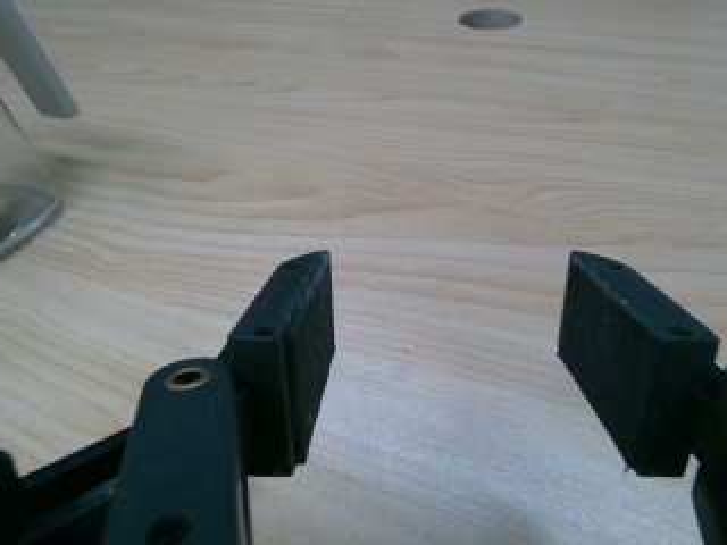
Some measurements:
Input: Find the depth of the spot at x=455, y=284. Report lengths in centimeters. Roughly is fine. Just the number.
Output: 19
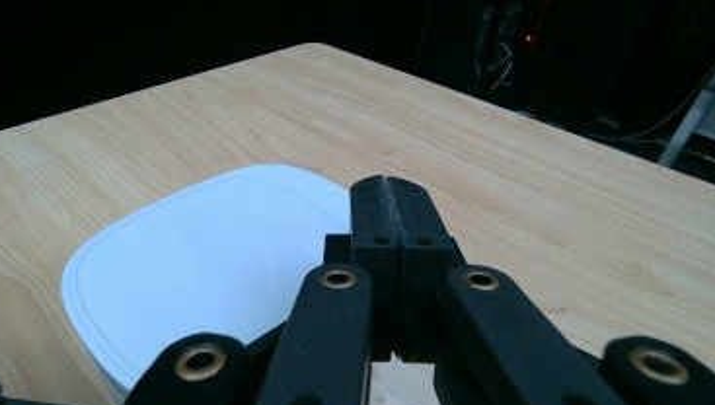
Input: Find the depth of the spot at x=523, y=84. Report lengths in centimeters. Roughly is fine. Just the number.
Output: 158
